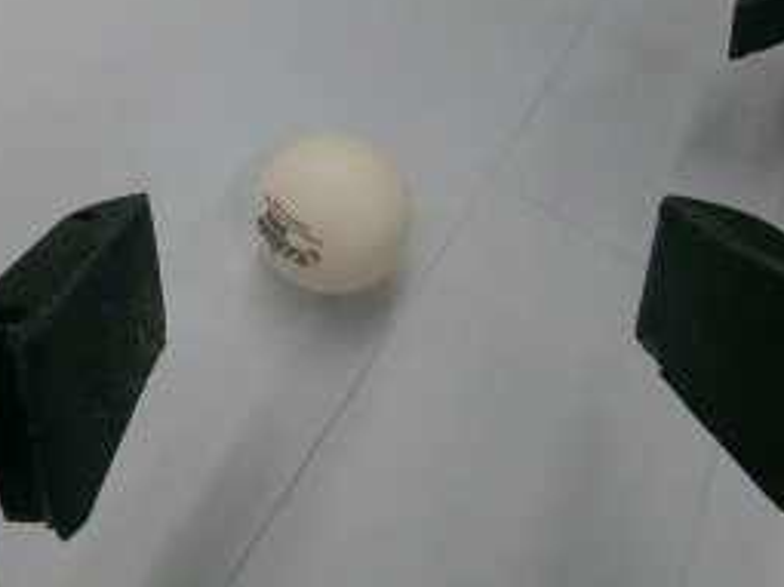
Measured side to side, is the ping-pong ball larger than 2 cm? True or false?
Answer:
True
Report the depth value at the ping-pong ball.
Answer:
15.1 cm
